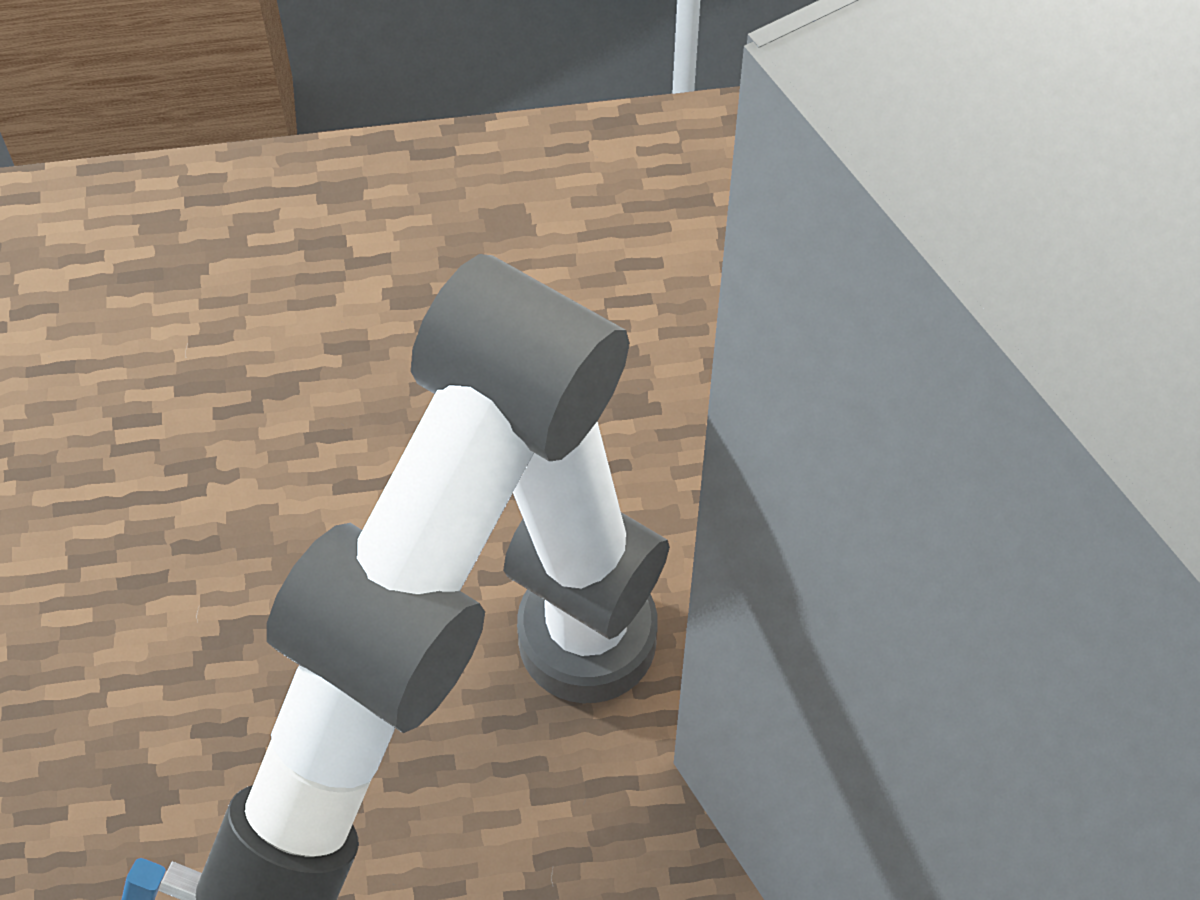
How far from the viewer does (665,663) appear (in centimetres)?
118.9

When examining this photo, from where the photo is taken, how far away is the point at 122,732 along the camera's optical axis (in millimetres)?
1166

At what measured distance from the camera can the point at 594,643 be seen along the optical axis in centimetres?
113.9

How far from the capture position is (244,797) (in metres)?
0.889

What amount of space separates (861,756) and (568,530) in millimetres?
213

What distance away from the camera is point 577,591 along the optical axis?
3.499 ft

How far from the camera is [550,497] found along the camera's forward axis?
92.8cm

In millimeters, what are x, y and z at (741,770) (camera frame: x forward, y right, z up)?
(1024, 75, -171)

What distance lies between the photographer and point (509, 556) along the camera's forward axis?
108.0cm

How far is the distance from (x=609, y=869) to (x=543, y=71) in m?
1.681

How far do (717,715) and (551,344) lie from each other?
294mm

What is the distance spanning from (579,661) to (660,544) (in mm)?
115

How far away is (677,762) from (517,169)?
465 mm

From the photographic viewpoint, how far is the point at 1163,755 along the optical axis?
1.899 feet

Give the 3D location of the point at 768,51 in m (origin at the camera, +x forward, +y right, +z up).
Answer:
(0.605, 0.053, 0.125)

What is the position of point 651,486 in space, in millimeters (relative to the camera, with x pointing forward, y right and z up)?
(1251, 34, -24)

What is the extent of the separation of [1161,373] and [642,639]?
0.642m

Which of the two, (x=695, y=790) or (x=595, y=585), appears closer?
(x=595, y=585)

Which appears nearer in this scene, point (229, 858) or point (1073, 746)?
point (1073, 746)

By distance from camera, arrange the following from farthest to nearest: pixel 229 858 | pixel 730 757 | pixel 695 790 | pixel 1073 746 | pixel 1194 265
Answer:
1. pixel 695 790
2. pixel 730 757
3. pixel 229 858
4. pixel 1073 746
5. pixel 1194 265

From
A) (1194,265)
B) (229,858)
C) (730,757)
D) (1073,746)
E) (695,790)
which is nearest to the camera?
(1194,265)

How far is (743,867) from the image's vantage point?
1.123 m
